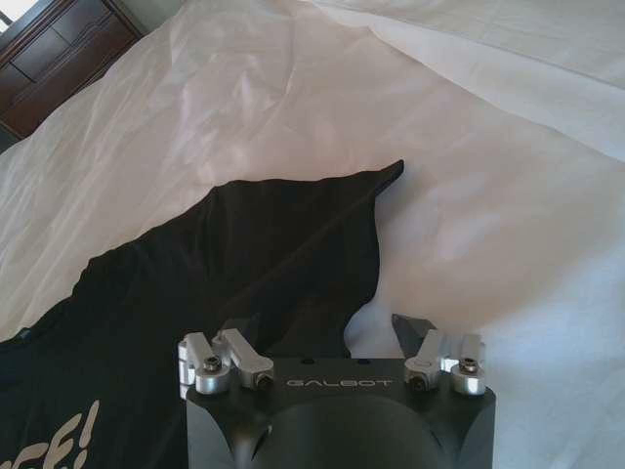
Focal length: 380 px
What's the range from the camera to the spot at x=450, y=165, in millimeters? 249
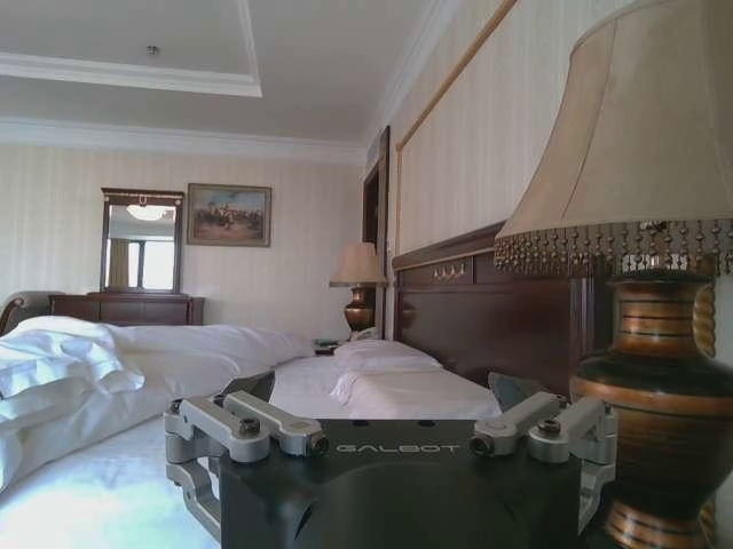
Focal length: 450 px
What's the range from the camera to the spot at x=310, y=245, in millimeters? 4471
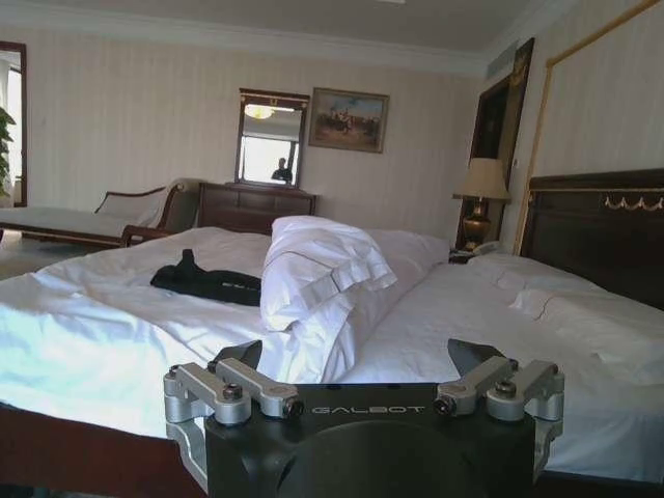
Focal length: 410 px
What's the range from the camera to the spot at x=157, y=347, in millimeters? 897
